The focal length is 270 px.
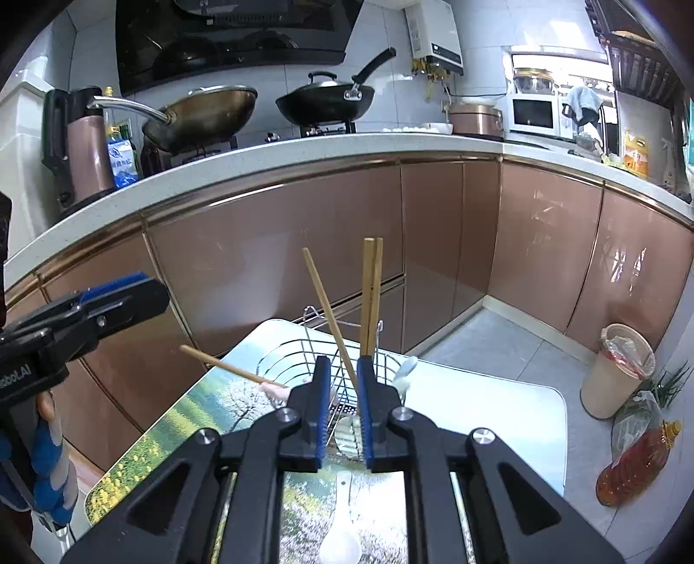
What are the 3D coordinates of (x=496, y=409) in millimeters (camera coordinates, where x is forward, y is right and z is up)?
(308, 218, -167)

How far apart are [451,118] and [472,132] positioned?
0.532 ft

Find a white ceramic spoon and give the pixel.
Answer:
(341, 534)

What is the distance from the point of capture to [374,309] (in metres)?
0.226

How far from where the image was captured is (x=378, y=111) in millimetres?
1059

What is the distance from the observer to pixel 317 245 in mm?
545

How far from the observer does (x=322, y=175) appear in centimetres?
48.3

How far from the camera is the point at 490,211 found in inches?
35.43

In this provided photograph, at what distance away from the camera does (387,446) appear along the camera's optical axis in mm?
70

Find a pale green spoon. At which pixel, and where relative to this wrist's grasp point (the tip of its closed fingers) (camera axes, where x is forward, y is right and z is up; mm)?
(406,369), offset (87, 52, -29)

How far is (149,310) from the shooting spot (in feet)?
0.342

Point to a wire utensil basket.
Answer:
(286, 360)

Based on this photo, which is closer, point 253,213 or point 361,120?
point 253,213

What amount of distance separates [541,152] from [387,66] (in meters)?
0.852

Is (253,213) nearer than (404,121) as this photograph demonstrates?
Yes

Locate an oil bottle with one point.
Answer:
(633, 464)

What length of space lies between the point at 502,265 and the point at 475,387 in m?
0.893

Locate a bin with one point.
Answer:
[616,369]

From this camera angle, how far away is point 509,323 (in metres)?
1.083

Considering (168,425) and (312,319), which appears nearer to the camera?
(168,425)

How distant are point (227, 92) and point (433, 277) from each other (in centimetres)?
79.5

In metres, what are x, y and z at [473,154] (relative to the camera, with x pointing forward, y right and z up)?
(0.720, 0.432, 0.458)
